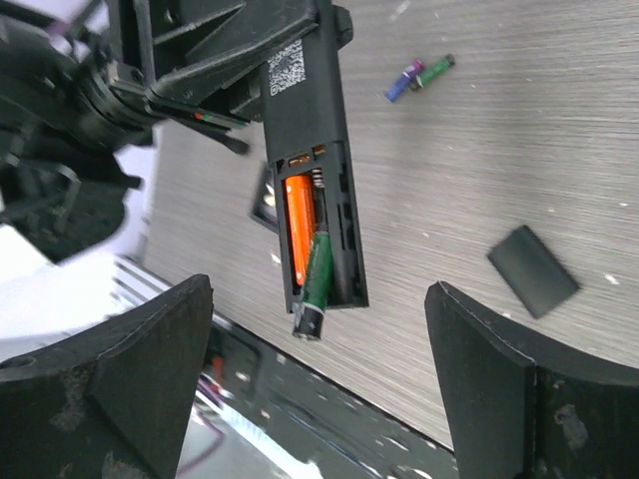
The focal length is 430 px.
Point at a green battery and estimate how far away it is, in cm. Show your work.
Position in the image: (443, 65)
Edges: (411, 88), (453, 57)
Apparent size = sqrt((453 - 411)^2 + (88 - 57)^2) = 52 px
Real size: about 4.3 cm
Depth = focal length * real size / apparent size = 430 * 4.3 / 52 = 35.6 cm
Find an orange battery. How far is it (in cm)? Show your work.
Position in the image: (299, 184)
Edges: (297, 176), (306, 271)
Apparent size = sqrt((306 - 297)^2 + (271 - 176)^2) = 95 px
Real size: about 3.7 cm
Depth = focal length * real size / apparent size = 430 * 3.7 / 95 = 16.7 cm
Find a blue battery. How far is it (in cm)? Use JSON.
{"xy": [410, 72], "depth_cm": 38.8}
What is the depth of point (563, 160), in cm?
31.5
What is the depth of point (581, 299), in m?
0.306
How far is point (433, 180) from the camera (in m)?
0.383
